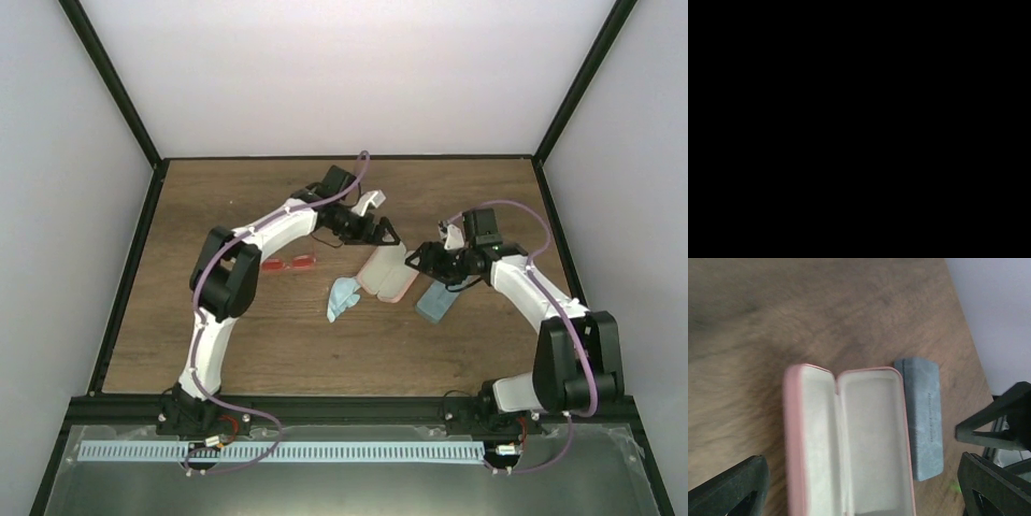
### How far away from the viewer does pixel (x=1012, y=354) sit? (in centimeters) No need to be exact. Return JSON.
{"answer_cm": 52}

### How far away from the viewer does the grey-blue case @ (x=923, y=414) sit? (in centimeters) No need to be exact. Return JSON.
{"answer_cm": 28}

### How far away from the viewer does pixel (x=865, y=274) sit? (in centimeters) No need to be exact. Return JSON.
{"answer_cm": 29}

### How far away from the viewer does pixel (x=830, y=380) sit? (in centimeters) No need to be exact. Return JSON.
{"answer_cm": 21}

### How far away from the viewer does pixel (x=831, y=422) sit? (in centimeters) No need to be exact. Return JSON.
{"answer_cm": 21}

### How far away from the viewer does pixel (x=933, y=485) sit? (in centimeters) No need to be exact. Return JSON.
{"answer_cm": 34}

### Which is the far one, pixel (x=833, y=334) or pixel (x=723, y=422)? Return JSON.
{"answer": "pixel (x=833, y=334)"}

### Please give distance of pixel (x=830, y=380) from the grey-blue case @ (x=923, y=414). (in centimeters) No need to be exact. Return JSON.
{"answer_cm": 14}

